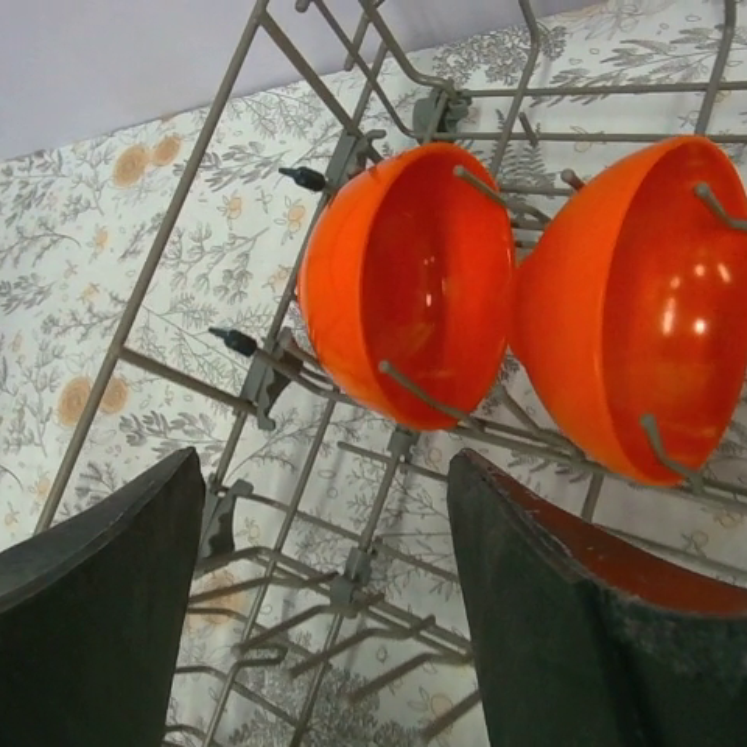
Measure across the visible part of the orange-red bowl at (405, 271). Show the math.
True size ~ 9.9 cm
Edge pixels: (393, 418), (416, 148)
Size in pixels = sqrt((416 - 393)**2 + (418 - 148)**2) = 271 px
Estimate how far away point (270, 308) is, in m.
0.431
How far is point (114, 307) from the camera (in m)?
0.512
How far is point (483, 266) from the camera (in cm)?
29.3
